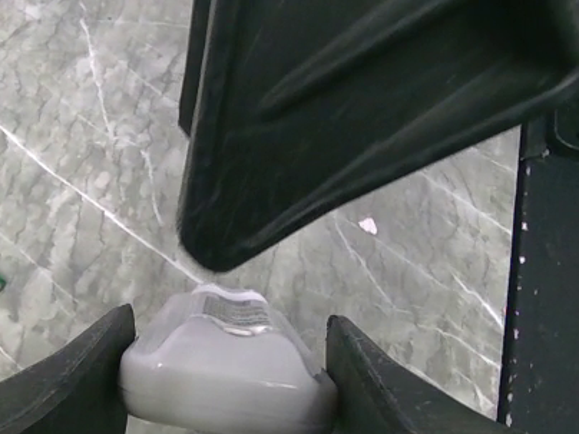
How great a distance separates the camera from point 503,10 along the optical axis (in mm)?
94

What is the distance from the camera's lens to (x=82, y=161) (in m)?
0.279

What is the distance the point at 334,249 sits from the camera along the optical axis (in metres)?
0.271

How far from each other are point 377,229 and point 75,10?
222mm

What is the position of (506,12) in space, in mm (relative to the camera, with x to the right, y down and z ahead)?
(34, -32, 93)

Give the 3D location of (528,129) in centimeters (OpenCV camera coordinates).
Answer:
(13.6, -4.9, 33.2)

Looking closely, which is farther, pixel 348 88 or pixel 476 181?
pixel 476 181

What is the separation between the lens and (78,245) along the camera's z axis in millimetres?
253

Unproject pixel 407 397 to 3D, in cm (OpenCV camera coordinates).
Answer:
(1.9, 3.0, 9.1)

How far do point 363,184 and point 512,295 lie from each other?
19.4cm

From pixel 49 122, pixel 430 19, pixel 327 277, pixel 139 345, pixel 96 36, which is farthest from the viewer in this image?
pixel 96 36

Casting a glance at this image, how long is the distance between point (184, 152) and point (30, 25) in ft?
0.422

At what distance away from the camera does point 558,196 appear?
0.307m

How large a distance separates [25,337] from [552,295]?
0.794 ft

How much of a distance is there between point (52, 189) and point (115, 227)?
38 millimetres

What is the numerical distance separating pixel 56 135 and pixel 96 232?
0.208ft

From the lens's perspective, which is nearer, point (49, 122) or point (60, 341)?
point (60, 341)

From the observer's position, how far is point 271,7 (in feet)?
0.312

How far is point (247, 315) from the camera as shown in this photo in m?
0.130

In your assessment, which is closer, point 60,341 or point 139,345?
point 139,345

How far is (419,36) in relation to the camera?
0.098 metres

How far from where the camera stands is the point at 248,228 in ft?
0.371

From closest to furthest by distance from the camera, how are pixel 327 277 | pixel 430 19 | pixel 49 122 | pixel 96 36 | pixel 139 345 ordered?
pixel 430 19 < pixel 139 345 < pixel 327 277 < pixel 49 122 < pixel 96 36
